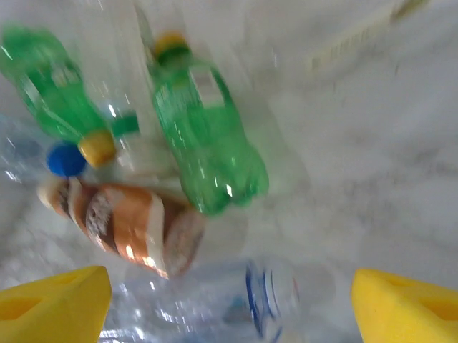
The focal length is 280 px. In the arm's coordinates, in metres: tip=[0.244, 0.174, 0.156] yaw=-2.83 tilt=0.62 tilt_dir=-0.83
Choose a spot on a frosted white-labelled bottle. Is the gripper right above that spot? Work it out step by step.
Frosted white-labelled bottle: at (118, 86)
Where the gripper would land: (281, 239)
Error right in the picture ≈ -0.121 m
Error up in the picture ≈ 0.122 m
Picture right, in the arm's axes = (cos(yaw), sin(yaw)) = (cos(-2.83), sin(-2.83)) = (-0.952, -0.307)
Picture up, in the arm's axes = (-sin(yaw), cos(yaw)) = (0.307, -0.952)
Move = error right × picture right + error up × picture up = -0.121 × (-0.952, -0.307) + 0.122 × (0.307, -0.952) = (0.153, -0.079) m
Goal = tip + move = (0.244, 0.174) + (0.153, -0.079) = (0.397, 0.095) m
Distance to move = √(0.153² + (-0.079)²) = 0.172 m
Lined up (within 0.02 m)? 0.172 ≥ 0.02, so no
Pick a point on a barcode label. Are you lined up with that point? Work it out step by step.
Barcode label: at (210, 94)
Where the gripper would land: (281, 239)
Error right in the picture ≈ -0.043 m
Error up in the picture ≈ 0.106 m
Picture right, in the arm's axes = (cos(yaw), sin(yaw)) = (cos(-2.83), sin(-2.83)) = (-0.952, -0.307)
Picture up, in the arm's axes = (-sin(yaw), cos(yaw)) = (0.307, -0.952)
Move = error right × picture right + error up × picture up = -0.043 × (-0.952, -0.307) + 0.106 × (0.307, -0.952) = (0.073, -0.088) m
Goal = tip + move = (0.244, 0.174) + (0.073, -0.088) = (0.317, 0.086) m
Distance to move = √(0.073² + (-0.088)²) = 0.114 m
Lined up (within 0.02 m)? 0.114 ≥ 0.02, so no
